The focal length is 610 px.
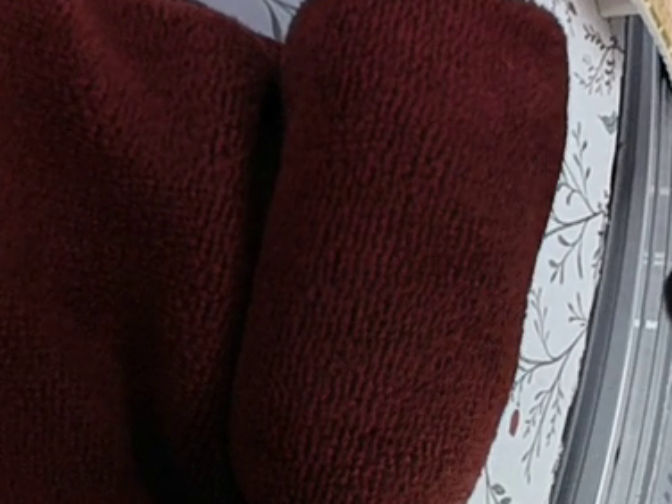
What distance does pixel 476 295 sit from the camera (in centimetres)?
7.5

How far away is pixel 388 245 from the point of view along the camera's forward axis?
72mm

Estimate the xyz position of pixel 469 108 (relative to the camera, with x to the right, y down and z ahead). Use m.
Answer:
(0.017, -0.018, 0.074)

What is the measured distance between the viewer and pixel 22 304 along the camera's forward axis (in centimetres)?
7.1

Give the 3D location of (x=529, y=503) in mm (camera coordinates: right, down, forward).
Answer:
(63, 83, 182)

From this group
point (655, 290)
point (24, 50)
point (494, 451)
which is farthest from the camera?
point (655, 290)

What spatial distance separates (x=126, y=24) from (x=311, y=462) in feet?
0.205

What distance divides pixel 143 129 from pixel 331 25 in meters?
0.028

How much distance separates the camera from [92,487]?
0.077 metres

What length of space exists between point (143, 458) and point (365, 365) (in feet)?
0.125

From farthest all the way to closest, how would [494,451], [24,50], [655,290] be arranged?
[655,290] > [494,451] > [24,50]

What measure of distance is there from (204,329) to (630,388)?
0.782ft

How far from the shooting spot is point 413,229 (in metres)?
0.073

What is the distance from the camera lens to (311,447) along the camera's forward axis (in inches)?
2.79

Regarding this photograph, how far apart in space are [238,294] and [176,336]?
0.034ft

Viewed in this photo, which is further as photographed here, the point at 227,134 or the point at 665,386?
the point at 665,386

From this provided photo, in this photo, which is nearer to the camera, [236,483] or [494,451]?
[236,483]

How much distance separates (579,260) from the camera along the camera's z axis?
0.719 feet

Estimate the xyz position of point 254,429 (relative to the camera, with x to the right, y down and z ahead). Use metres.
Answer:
(-0.010, 0.022, 0.074)

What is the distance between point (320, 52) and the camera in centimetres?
7.4

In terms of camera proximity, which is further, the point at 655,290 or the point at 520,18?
the point at 655,290

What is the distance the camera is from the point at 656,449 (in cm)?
27.3

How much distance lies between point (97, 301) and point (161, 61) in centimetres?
3.4
